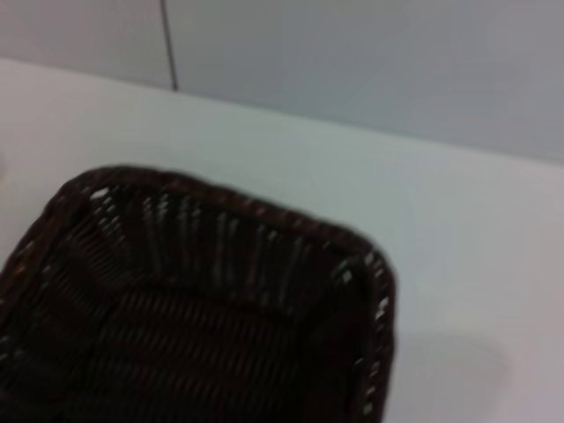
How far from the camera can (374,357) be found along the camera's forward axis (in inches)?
10.81

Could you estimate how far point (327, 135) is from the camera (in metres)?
0.492

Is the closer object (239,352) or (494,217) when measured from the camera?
(239,352)

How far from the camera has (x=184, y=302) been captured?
0.379 meters

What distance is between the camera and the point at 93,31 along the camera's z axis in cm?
45.7

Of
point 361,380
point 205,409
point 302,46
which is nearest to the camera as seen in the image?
point 361,380

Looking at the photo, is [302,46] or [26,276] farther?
[302,46]

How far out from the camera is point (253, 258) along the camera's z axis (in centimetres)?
34.2

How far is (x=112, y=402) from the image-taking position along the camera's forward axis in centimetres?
34.0

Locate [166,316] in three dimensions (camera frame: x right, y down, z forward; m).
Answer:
(-0.084, 0.073, 0.373)

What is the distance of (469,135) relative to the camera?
0.471m

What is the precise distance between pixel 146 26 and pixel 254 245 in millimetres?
225

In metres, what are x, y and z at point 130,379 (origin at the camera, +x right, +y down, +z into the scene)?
(-0.102, 0.108, 0.348)

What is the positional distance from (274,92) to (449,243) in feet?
0.656

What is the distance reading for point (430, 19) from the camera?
38.6 cm

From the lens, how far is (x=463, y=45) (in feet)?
1.306

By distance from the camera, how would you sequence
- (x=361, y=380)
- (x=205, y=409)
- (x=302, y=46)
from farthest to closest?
(x=302, y=46)
(x=205, y=409)
(x=361, y=380)

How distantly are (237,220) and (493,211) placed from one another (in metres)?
0.243

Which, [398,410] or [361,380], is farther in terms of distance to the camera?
[398,410]

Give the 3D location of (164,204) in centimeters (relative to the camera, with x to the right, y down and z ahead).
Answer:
(-7.4, -0.5, 32.2)

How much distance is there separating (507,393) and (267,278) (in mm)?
180

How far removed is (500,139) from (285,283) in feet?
0.804

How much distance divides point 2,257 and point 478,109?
389 millimetres
